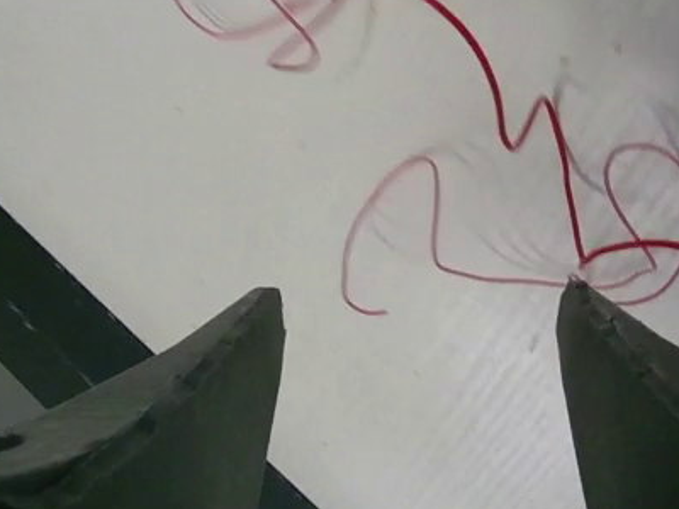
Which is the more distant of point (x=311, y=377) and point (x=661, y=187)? Point (x=311, y=377).
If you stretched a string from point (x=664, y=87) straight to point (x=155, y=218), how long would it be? About 24.4 cm.
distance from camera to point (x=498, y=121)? About 23.1 cm.
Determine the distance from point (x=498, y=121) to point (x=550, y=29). About 3.5 cm.
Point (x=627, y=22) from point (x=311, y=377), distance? About 20.9 cm.
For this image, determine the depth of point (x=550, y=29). About 20.8 cm.
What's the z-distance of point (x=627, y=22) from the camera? About 19.4 cm.
